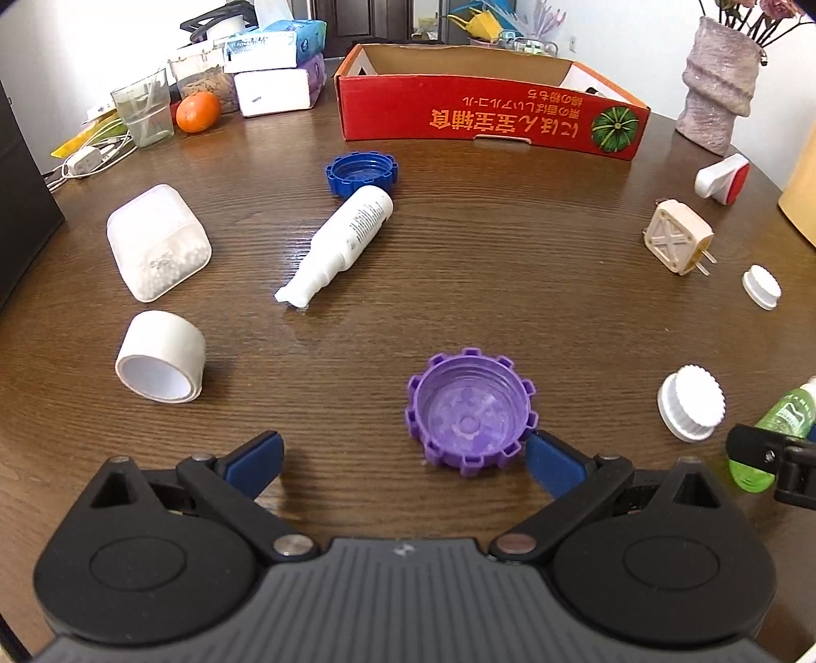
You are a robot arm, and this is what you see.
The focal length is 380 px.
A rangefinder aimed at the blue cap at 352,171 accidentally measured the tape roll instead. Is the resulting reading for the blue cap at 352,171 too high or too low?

too low

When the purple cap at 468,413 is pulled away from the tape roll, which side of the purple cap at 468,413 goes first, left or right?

right

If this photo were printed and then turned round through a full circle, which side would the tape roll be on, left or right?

left

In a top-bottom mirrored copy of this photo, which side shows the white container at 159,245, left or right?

left

